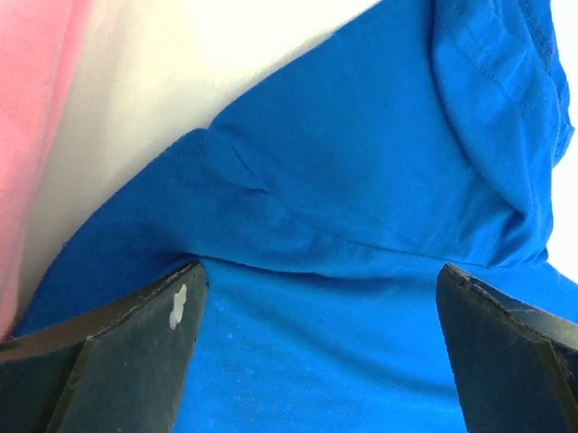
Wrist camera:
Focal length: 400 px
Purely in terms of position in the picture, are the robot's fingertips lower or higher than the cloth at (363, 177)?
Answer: In the picture, the robot's fingertips appear lower than the cloth at (363, 177).
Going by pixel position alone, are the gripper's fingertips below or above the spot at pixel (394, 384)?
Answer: The gripper's fingertips appear above the spot at pixel (394, 384) in the image.
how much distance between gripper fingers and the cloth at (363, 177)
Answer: Something like 5.1 cm.
